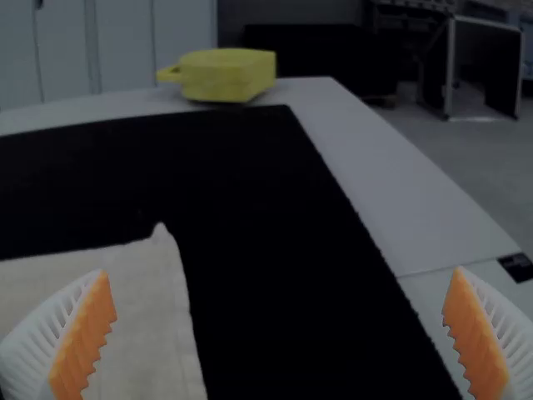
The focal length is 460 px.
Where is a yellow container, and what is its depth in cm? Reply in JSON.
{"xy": [226, 75], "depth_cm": 87.3}
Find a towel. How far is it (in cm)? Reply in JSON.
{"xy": [141, 325], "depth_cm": 35.9}
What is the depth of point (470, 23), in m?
2.831
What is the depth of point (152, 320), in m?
0.367
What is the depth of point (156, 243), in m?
0.466
